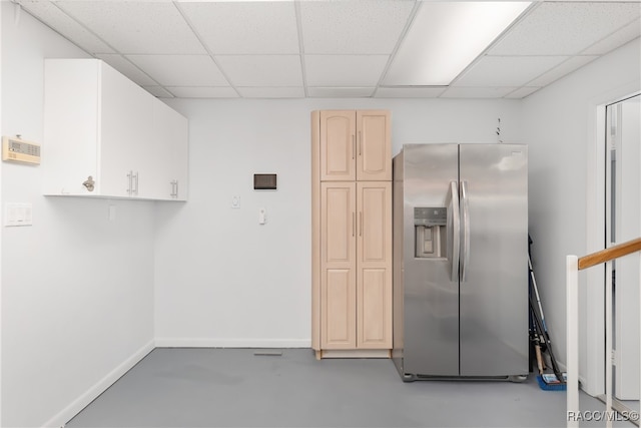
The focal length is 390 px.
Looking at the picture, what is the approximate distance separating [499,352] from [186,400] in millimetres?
2363

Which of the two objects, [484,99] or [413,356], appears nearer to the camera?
[413,356]

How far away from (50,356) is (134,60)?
208cm

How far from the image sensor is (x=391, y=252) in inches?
135

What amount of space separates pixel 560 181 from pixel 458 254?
111cm

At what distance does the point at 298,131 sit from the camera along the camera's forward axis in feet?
12.5

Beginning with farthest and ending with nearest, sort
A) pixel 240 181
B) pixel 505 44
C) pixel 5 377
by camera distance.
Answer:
pixel 240 181 → pixel 505 44 → pixel 5 377

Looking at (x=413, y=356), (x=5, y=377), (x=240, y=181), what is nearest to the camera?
(x=5, y=377)

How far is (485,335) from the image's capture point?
9.89ft

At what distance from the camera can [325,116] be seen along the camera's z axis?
3.45 m

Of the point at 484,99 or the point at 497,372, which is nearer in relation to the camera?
the point at 497,372

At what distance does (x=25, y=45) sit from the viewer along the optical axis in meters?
2.14

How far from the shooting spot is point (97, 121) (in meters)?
2.29

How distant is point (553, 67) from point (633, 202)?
1146 mm

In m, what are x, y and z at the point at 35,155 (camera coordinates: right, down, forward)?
(-1.61, -0.33, 2.20)

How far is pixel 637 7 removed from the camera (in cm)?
208

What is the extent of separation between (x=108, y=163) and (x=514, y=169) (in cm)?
287

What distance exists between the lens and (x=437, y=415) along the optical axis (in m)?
2.56

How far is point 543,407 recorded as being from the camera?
2.67 metres

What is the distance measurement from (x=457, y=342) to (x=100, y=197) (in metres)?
2.88

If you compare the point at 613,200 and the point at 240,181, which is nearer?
the point at 613,200

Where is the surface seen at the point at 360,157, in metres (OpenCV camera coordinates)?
(0.35, -0.50, 3.43)

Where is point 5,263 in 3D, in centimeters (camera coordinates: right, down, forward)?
(-162, 25, 200)
